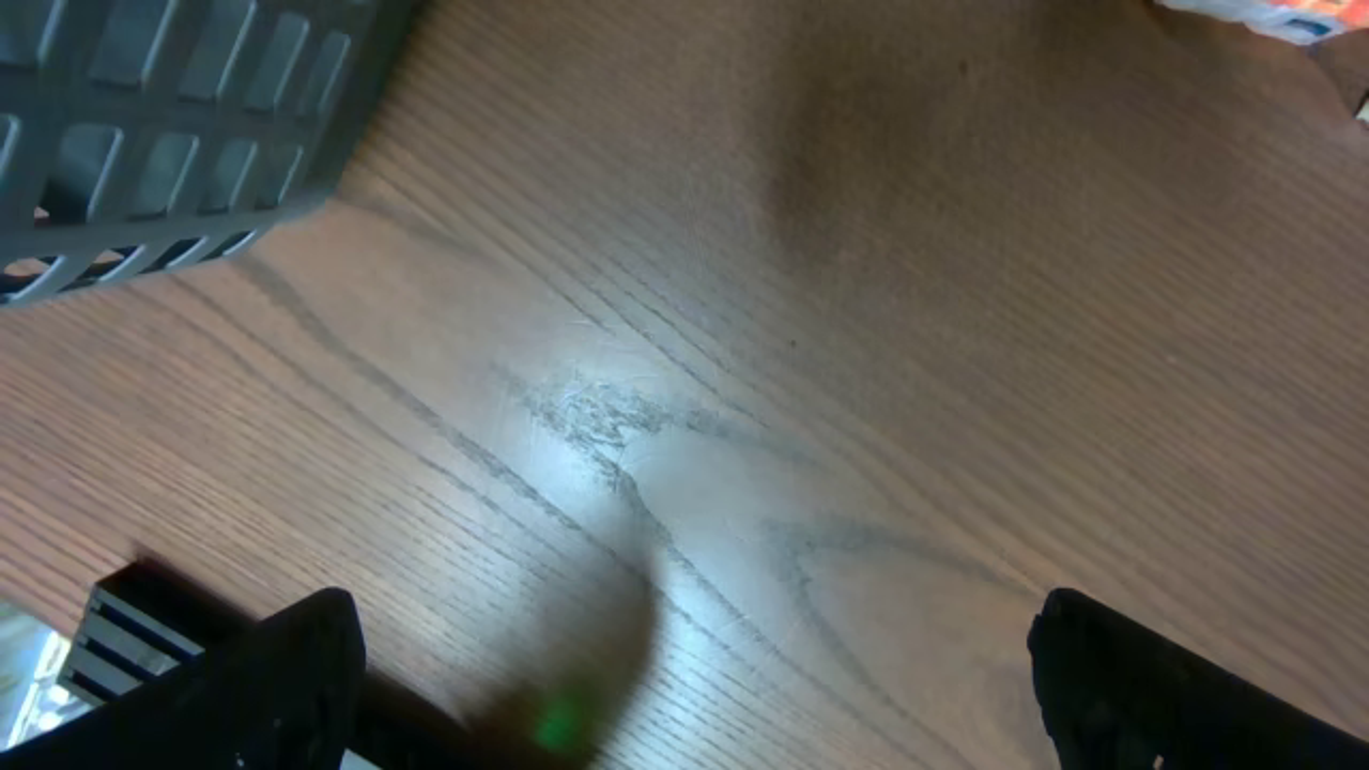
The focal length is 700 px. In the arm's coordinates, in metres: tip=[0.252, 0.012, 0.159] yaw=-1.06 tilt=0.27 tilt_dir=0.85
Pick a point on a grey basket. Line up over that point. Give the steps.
Grey basket: pixel (187, 105)
Where the gripper would land: (728, 388)
Gap right in the picture: about -0.122 m
Gap up in the picture: about 0.082 m
Picture right, in the arm's axes = (cos(yaw), sin(yaw)) = (cos(-1.06), sin(-1.06)) = (0.489, -0.872)
Picture up, in the arm's axes = (-sin(yaw), cos(yaw)) = (0.872, 0.489)
Move = gap right * picture right + gap up * picture up = -0.122 * (0.489, -0.872) + 0.082 * (0.872, 0.489) = (0.012, 0.146) m
Goal = tip + move = (0.252, 0.012) + (0.012, 0.146) = (0.264, 0.158) m
Length of the move = sqrt(0.012^2 + 0.146^2) = 0.146 m
Lined up before moving (within 0.02 m)? 0.146 >= 0.02, so no
